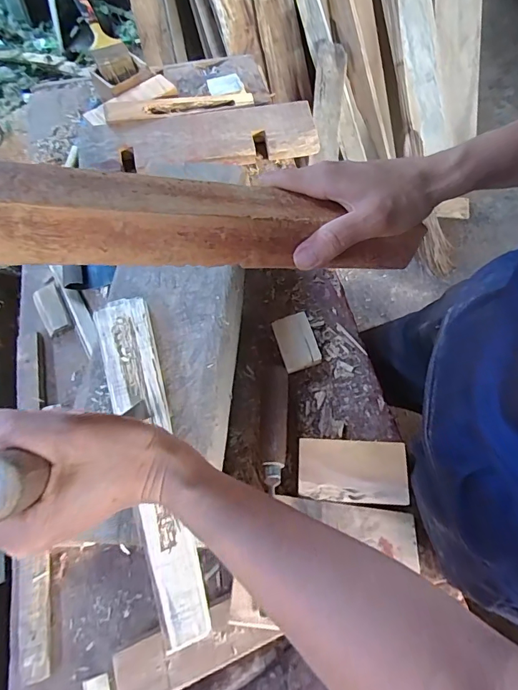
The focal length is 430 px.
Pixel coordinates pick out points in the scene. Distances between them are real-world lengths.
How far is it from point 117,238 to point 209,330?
267mm

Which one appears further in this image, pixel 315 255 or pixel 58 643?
pixel 58 643

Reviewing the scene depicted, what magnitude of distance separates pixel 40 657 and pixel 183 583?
239 millimetres

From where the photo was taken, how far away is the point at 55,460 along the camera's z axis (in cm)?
24.9

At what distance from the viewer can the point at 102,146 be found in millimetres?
706

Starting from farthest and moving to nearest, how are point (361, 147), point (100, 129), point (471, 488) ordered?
point (361, 147)
point (100, 129)
point (471, 488)

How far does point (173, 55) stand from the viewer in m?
1.200

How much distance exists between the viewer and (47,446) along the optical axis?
0.245 m

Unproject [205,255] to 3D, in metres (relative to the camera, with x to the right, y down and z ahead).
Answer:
(-0.033, -0.059, 0.262)

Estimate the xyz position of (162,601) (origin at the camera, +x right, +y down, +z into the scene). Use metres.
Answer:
(-0.077, 0.201, 0.409)

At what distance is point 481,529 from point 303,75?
4.231 ft

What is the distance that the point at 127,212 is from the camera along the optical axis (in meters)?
0.226

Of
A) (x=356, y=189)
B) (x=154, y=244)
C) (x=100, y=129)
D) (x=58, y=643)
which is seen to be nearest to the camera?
(x=154, y=244)

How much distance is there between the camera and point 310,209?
0.279 meters

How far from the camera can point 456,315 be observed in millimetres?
378

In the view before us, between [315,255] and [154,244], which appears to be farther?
[315,255]

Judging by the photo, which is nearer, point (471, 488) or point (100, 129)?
point (471, 488)

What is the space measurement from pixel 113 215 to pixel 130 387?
0.876 ft

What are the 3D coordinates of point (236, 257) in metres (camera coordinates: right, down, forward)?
(-0.014, -0.060, 0.270)

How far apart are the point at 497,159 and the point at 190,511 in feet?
0.997

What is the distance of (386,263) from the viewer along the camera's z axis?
1.041 ft

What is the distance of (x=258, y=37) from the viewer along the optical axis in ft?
3.527

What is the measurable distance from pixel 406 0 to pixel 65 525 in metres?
1.448
